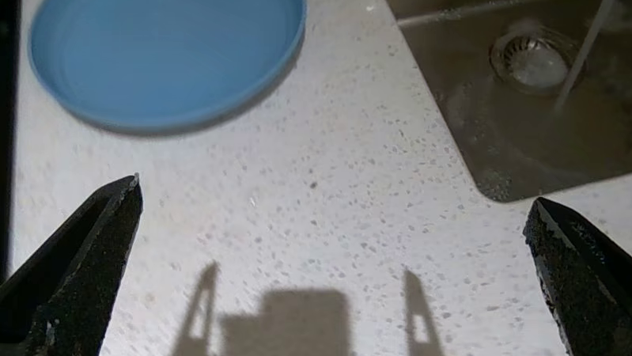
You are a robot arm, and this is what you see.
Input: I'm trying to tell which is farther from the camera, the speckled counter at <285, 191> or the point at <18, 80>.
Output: the point at <18, 80>
